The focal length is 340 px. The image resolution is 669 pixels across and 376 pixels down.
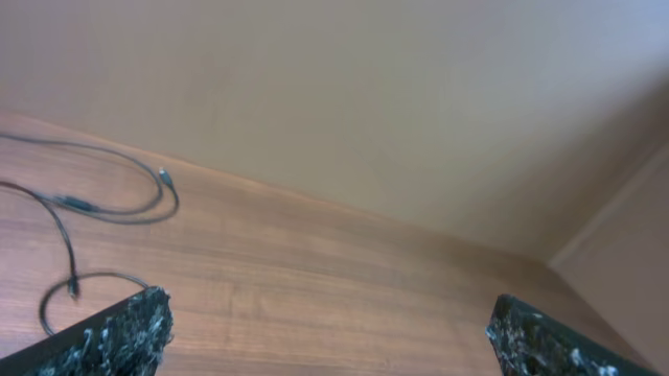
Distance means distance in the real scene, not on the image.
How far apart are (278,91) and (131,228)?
1.056 ft

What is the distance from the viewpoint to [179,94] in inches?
22.46

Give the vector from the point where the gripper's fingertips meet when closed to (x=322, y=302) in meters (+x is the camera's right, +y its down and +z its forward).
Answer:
(-0.017, 0.128, 0.386)

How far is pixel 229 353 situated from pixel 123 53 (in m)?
0.472

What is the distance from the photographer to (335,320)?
1.519 feet

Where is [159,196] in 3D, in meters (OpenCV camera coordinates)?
(-0.269, 0.012, 0.516)

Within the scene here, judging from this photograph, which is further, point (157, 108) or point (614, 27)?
point (614, 27)

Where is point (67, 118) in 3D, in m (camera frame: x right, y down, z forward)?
(-0.444, -0.117, 0.557)

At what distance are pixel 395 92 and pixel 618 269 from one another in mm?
746

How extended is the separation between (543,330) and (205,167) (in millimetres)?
639

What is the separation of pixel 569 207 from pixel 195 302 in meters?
0.941

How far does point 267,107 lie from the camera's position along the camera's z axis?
2.003 feet

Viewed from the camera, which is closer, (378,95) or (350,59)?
(350,59)

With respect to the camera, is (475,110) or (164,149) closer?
(164,149)

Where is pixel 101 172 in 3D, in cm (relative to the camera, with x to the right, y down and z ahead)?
(-34.9, -2.4, 50.3)

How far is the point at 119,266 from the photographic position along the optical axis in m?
0.386

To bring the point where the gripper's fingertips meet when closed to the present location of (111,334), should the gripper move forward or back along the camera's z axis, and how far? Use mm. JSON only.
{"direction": "back", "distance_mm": 25}

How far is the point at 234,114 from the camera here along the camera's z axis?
60.6cm

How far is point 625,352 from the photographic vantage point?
752mm

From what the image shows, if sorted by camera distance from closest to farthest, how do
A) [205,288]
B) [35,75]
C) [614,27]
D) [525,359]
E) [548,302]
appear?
[525,359] < [205,288] < [35,75] < [614,27] < [548,302]

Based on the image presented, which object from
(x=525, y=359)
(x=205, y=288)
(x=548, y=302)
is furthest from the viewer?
(x=548, y=302)

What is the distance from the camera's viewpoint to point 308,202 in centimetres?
70.4

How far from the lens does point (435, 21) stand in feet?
1.928

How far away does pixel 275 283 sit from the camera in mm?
471

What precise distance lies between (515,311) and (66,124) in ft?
2.290

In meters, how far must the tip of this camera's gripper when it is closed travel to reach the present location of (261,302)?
0.369

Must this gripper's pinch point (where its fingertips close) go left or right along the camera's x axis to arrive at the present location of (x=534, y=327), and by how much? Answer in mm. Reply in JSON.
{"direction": "right", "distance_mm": 46}
